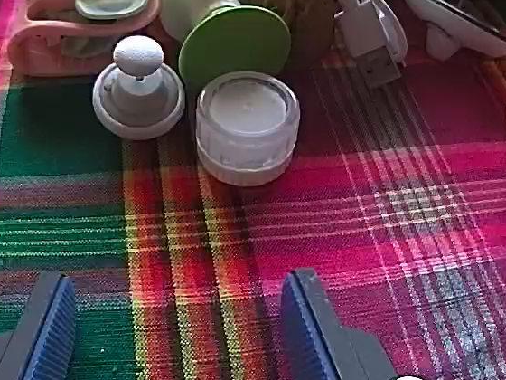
If the image were mistakenly rotated 180 degrees, which side of centre would the white knob land on, right or left?
Right.

In the camera's view, should the gripper head left or right to get from the white jar to the white knob?
Left.

